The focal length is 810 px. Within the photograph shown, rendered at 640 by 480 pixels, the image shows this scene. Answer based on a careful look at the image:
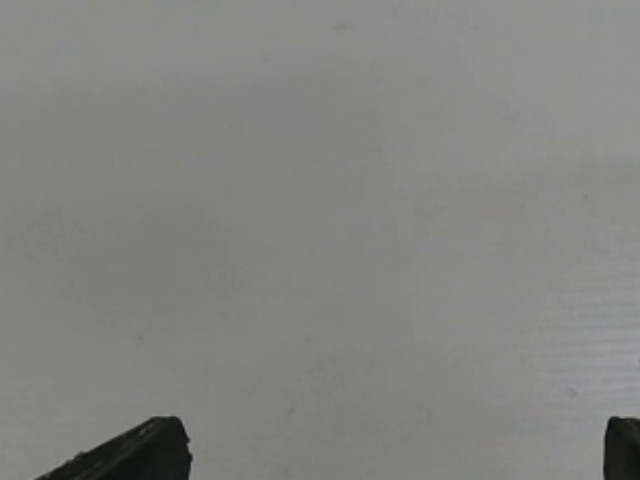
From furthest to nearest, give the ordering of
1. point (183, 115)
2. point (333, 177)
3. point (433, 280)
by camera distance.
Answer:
point (183, 115), point (333, 177), point (433, 280)

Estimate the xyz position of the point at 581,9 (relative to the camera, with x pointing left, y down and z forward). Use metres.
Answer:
(-0.097, -0.085, 0.301)

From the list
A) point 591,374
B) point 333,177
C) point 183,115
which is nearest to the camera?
point 591,374

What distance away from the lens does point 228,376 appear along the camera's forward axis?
0.282 metres

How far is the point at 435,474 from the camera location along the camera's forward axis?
253 mm

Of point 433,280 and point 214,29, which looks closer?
point 433,280

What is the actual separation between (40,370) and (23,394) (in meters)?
0.010

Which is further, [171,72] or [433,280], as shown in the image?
[171,72]

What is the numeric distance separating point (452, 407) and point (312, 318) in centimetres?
5.8

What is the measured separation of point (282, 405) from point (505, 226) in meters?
0.099

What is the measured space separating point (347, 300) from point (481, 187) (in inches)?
2.44

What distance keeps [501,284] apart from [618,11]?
0.113m

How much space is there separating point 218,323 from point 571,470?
0.132 m

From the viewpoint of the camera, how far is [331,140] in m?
0.304

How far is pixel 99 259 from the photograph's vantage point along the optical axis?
0.309 meters

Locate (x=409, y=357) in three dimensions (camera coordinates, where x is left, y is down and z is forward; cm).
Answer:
(-3.0, 4.0, 26.9)

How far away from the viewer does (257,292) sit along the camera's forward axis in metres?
0.290

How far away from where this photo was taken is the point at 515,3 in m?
0.307

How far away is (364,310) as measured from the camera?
0.914 feet

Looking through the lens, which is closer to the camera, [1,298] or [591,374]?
[591,374]

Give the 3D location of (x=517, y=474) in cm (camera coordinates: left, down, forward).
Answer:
(-6.4, 7.6, 24.7)

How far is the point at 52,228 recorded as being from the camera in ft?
1.042

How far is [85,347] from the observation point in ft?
0.976
